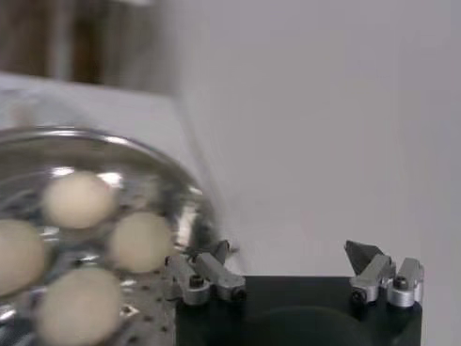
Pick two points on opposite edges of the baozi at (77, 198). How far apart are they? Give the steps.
Actual span ≈ 6.6 cm
Edge pixels: (66, 176), (91, 225)
Apparent span = √((91 − 66)² + (225 − 176)²) = 55 px
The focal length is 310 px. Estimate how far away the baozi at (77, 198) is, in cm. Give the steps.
Depth = focal length × actual span / apparent span = 310 × 6.6 / 55 = 37.2 cm
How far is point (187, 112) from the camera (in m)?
0.846
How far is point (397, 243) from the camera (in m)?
0.353
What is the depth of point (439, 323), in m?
0.315
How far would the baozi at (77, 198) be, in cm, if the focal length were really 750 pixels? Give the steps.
Depth = focal length × actual span / apparent span = 750 × 6.6 / 55 = 90.0 cm
